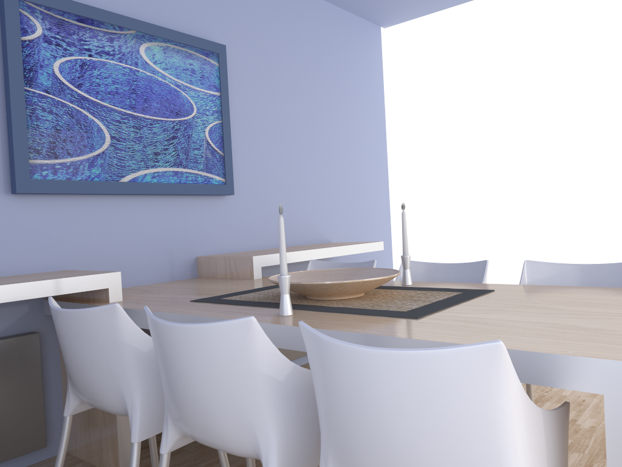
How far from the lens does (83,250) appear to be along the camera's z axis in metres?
2.59

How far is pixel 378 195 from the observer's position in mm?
4659

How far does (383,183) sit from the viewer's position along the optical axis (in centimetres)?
473

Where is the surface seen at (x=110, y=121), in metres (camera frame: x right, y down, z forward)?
(-0.99, -0.55, 2.65)

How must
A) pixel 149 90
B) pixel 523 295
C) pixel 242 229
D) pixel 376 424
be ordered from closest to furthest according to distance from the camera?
1. pixel 376 424
2. pixel 523 295
3. pixel 149 90
4. pixel 242 229

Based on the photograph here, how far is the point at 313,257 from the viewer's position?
10.6ft

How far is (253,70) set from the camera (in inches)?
139

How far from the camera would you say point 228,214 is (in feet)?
10.9

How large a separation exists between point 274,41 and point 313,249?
59.3 inches

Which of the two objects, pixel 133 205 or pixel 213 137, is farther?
pixel 213 137

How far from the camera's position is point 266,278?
2.87 meters

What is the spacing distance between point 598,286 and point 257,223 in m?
2.04

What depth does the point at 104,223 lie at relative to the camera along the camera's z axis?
8.79 feet

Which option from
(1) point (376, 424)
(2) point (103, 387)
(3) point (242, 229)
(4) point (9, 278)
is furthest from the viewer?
(3) point (242, 229)

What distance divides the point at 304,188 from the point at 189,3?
4.66 feet

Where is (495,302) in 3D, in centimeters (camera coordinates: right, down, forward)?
(58, 22, 169)

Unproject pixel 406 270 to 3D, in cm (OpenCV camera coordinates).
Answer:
(40, 16, 225)

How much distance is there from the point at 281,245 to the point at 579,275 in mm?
1314

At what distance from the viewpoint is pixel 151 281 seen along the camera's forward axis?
113 inches

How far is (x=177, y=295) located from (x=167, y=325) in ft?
3.24

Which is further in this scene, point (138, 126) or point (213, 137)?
point (213, 137)

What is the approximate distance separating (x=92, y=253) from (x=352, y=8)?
2.90 meters

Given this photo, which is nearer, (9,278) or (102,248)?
(9,278)
